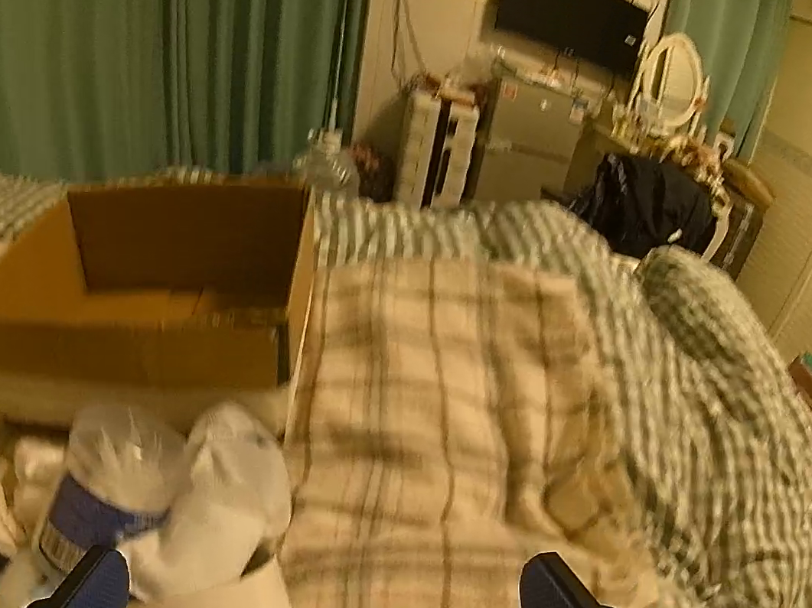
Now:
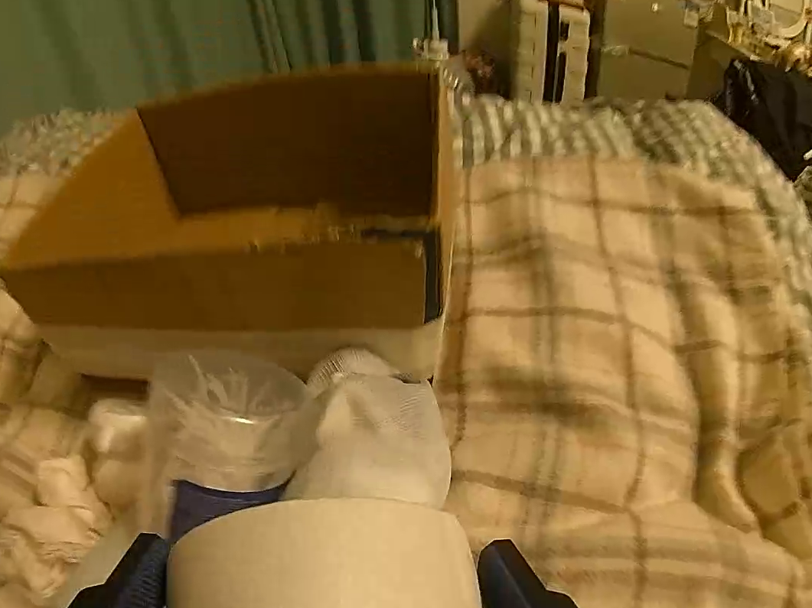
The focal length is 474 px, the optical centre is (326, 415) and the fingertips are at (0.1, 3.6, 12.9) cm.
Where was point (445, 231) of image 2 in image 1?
[295, 322]
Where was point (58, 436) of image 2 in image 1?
out of view
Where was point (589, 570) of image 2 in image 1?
[404, 565]
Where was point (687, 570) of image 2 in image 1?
[488, 563]
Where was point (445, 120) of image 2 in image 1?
[309, 231]
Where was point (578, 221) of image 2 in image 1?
[413, 310]
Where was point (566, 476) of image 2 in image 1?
[389, 501]
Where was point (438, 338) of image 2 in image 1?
[290, 402]
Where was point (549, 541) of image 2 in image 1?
[372, 546]
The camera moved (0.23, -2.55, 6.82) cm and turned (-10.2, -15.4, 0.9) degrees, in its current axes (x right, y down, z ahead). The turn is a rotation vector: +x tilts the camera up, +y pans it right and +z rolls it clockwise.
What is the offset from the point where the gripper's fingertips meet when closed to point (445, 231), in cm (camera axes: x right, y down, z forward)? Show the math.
In image 1: (295, 322)
Lens distortion: too large to triangulate
Depth ≈ 16.1 cm
Right of the camera ≈ 4.4 cm
Down from the camera ≈ -6.8 cm
Offset = (right, down, depth) - fingertips = (4.4, -6.8, 16.1) - (0.1, 3.6, 12.9) = (4.3, -10.4, 3.2) cm
Between the fingers? no
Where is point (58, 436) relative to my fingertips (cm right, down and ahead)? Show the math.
In image 1: out of view, so can't triangulate
Depth ≈ 26.4 cm
Right of the camera ≈ -16.9 cm
Down from the camera ≈ 1.3 cm
Offset = (right, down, depth) - fingertips = (-16.9, 1.3, 26.4) - (0.1, 3.6, 12.9) = (-17.0, -2.3, 13.5) cm
Between the fingers? no
